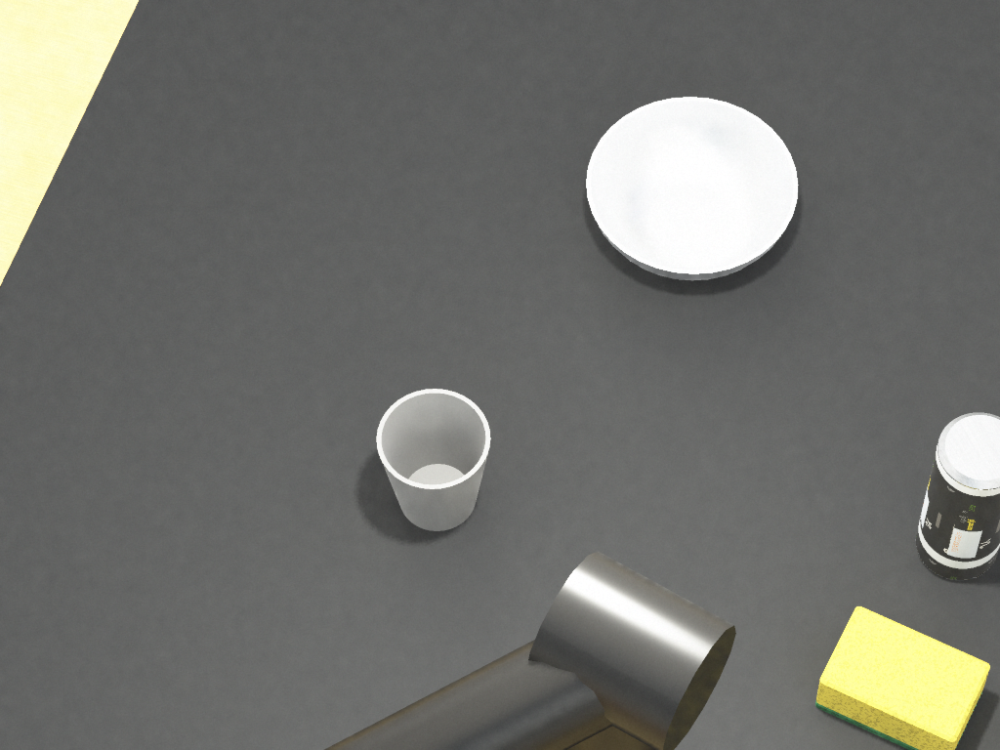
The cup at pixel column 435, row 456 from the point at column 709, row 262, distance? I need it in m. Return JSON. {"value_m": 0.24}
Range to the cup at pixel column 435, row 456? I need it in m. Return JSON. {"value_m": 1.94}
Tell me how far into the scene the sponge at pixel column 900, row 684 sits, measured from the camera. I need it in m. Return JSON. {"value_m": 1.83}
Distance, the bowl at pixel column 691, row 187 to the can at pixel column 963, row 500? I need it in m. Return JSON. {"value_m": 0.35}
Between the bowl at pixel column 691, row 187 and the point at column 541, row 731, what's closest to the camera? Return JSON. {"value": "point at column 541, row 731"}
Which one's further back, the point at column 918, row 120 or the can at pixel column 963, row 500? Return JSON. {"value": "point at column 918, row 120"}
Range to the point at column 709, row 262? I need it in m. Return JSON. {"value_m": 2.02}
